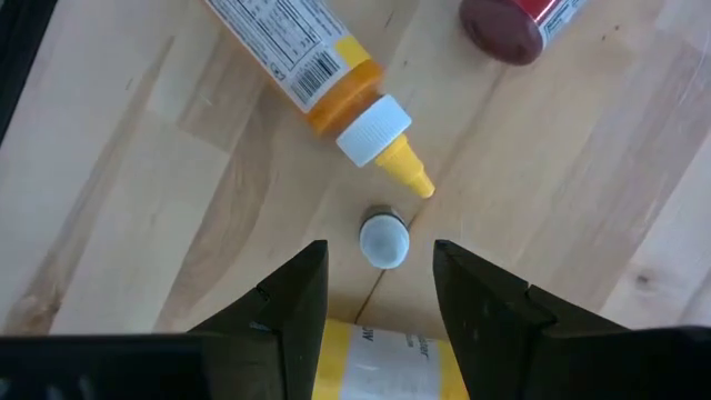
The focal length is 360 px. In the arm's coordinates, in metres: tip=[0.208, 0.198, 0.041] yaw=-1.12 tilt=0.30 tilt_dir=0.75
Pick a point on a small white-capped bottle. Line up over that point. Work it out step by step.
Small white-capped bottle: at (384, 238)
Where the gripper would land: (388, 253)
Error right in the image ≈ -0.001 m
Error up in the image ≈ 0.005 m
Image right, in the arm's axes = (cos(yaw), sin(yaw)) = (cos(-1.12), sin(-1.12)) = (0.436, -0.900)
Image up, in the arm's axes = (-sin(yaw), cos(yaw)) = (0.900, 0.436)
Move = error right × image right + error up × image up = -0.001 × (0.436, -0.900) + 0.005 × (0.900, 0.436) = (0.004, 0.003) m
Goal = tip + move = (0.208, 0.198) + (0.004, 0.003) = (0.212, 0.201) m
Length of the move = √(0.004² + 0.003²) = 0.005 m
Lined up before moving (within 0.02 m)? 0.005 < 0.02, so yes
